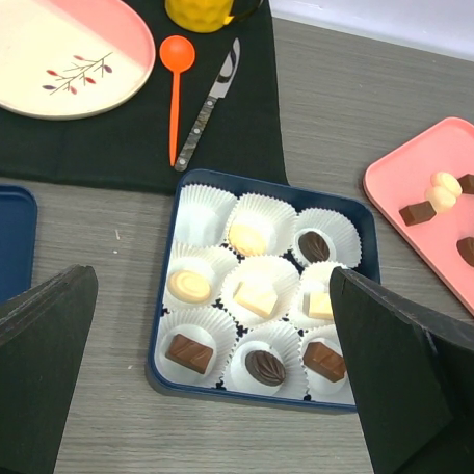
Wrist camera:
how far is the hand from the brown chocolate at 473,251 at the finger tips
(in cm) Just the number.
39.6

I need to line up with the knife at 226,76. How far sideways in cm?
right by 1.2

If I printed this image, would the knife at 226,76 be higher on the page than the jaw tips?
yes

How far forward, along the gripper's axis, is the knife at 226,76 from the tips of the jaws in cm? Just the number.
36.6

